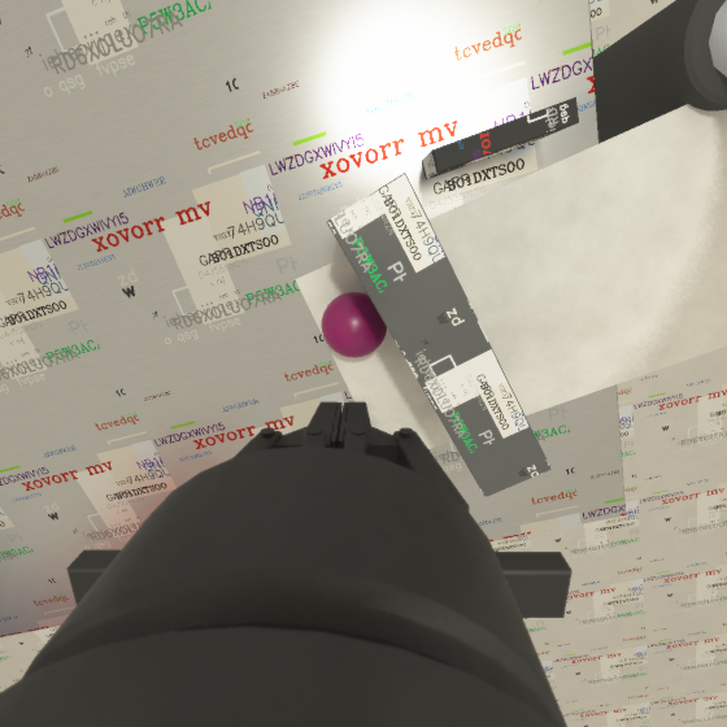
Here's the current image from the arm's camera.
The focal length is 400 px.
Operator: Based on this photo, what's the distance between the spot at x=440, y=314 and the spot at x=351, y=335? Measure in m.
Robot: 0.096
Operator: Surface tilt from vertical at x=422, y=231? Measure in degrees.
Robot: 90
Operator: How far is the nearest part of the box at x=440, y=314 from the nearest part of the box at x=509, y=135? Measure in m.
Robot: 0.024
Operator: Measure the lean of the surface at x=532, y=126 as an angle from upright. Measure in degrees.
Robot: 90
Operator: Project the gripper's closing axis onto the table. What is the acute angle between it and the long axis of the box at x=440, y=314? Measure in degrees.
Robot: 60
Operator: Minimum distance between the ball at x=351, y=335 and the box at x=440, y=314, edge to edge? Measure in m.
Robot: 0.006
